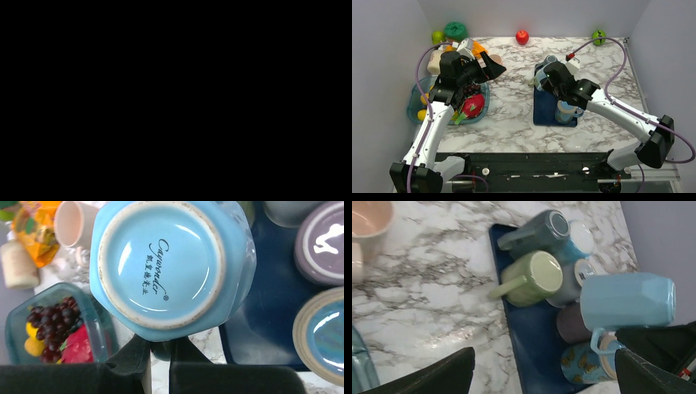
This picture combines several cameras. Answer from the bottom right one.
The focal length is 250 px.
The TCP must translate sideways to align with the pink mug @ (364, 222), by 255mm left.
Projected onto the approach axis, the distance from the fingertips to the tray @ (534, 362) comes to 166mm.
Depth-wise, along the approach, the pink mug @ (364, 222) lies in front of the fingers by 242mm.
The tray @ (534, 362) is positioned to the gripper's left.
